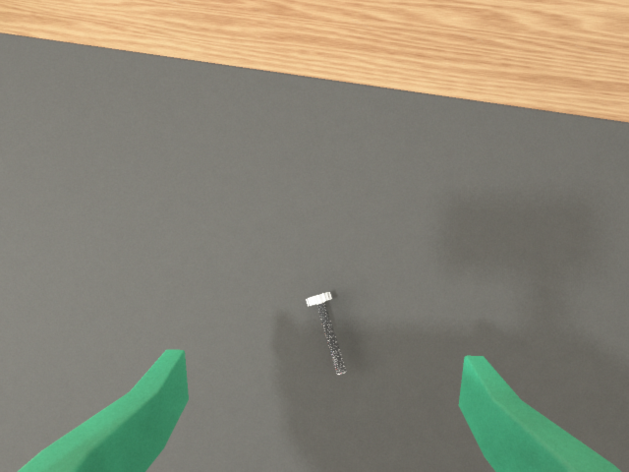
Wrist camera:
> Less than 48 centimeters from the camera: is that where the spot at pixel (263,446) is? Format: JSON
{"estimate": true}
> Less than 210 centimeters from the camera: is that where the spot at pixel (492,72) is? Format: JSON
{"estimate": true}
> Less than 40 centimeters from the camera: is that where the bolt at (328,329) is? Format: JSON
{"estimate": true}
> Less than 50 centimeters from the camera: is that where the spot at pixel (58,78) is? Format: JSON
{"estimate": true}
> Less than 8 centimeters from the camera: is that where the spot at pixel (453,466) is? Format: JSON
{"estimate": false}
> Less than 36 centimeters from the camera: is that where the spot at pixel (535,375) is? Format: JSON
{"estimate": true}
